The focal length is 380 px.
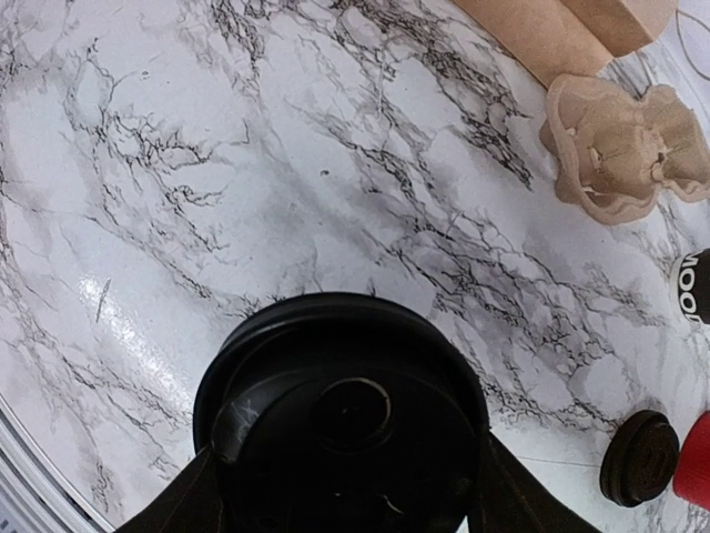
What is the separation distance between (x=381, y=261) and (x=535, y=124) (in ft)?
0.524

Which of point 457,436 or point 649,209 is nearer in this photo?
point 457,436

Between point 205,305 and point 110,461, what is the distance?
129mm

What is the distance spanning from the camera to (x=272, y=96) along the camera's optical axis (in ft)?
0.739

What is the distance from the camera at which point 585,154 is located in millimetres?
252

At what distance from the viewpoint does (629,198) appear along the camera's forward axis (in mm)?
212

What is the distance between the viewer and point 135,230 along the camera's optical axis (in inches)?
8.23

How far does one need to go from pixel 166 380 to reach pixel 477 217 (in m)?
0.220

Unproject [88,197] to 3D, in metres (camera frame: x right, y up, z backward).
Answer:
(-0.165, 0.043, -0.205)

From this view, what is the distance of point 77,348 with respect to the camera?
0.198m

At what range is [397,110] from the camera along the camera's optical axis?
23.5cm

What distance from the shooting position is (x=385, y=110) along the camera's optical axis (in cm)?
23.4

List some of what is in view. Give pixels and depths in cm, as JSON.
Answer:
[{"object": "black lid", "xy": [344, 411], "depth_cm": 8.2}]

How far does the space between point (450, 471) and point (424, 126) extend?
21.0 centimetres

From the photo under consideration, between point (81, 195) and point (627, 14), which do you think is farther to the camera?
point (81, 195)

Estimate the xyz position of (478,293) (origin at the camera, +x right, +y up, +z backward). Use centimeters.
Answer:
(8.5, -1.9, -23.5)

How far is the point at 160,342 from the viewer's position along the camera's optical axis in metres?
0.207

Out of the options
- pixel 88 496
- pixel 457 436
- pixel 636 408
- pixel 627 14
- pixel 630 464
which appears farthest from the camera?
pixel 636 408
